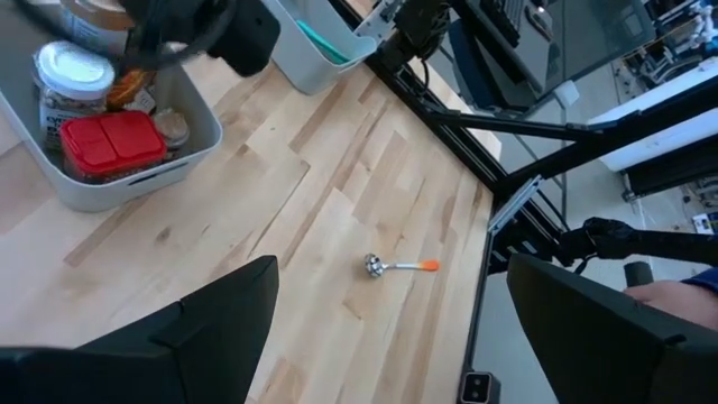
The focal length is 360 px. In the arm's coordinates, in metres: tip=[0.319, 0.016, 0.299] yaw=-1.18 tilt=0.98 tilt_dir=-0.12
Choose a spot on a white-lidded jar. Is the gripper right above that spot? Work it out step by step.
White-lidded jar: pixel (75, 73)
Where the gripper would land: (174, 348)
Error right in the picture ≈ -0.129 m
Error up in the picture ≈ 0.175 m
Picture right, in the arm's axes = (cos(yaw), sin(yaw)) = (cos(-1.18), sin(-1.18)) = (0.381, -0.925)
Picture up, in the arm's axes = (-sin(yaw), cos(yaw)) = (0.925, 0.381)
Move = error right × picture right + error up × picture up = -0.129 × (0.381, -0.925) + 0.175 × (0.925, 0.381) = (0.113, 0.186) m
Goal = tip + move = (0.319, 0.016) + (0.113, 0.186) = (0.432, 0.202) m
Length of the move = √(0.113² + 0.186²) = 0.218 m
Lined up (within 0.02 m)? 0.218 ≥ 0.02, so no
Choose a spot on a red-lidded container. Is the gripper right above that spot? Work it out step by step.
Red-lidded container: pixel (113, 144)
Where the gripper would land: (174, 348)
Error right in the picture ≈ -0.093 m
Error up in the picture ≈ 0.141 m
Picture right, in the arm's axes = (cos(yaw), sin(yaw)) = (cos(-1.18), sin(-1.18)) = (0.381, -0.925)
Picture up, in the arm's axes = (-sin(yaw), cos(yaw)) = (0.925, 0.381)
Move = error right × picture right + error up × picture up = -0.093 × (0.381, -0.925) + 0.141 × (0.925, 0.381) = (0.095, 0.140) m
Goal = tip + move = (0.319, 0.016) + (0.095, 0.140) = (0.414, 0.156) m
Length of the move = √(0.095² + 0.140²) = 0.169 m
Lined up (within 0.02 m)? 0.169 ≥ 0.02, so no
